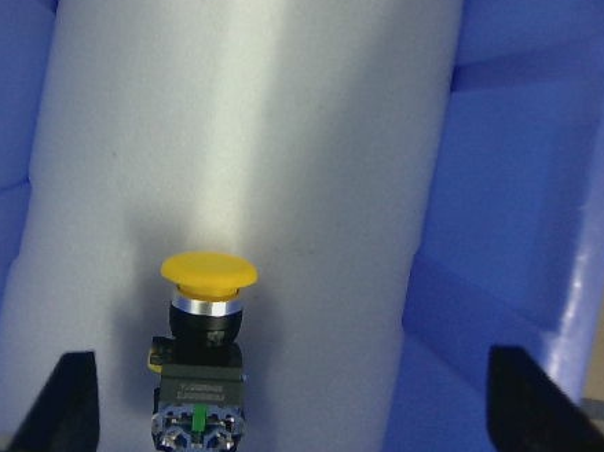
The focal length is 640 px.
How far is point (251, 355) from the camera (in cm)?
31.3
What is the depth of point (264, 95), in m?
0.31
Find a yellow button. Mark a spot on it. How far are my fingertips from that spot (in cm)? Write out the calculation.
Where the fingertips would meet: at (289, 363), depth ≈ 16.0 cm
Yellow button: at (207, 276), depth ≈ 27.5 cm
Forward = object depth - fingertip depth = 27.5 - 16.0 = 11.5 cm
Right of the fingertips ≈ -2.7 cm
Down from the fingertips ≈ 0.4 cm
Straight-line distance = √(forward² + right² + down²) = √(11.5² + (-2.7)² + 0.4²) = 11.8 cm
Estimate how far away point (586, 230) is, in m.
0.20
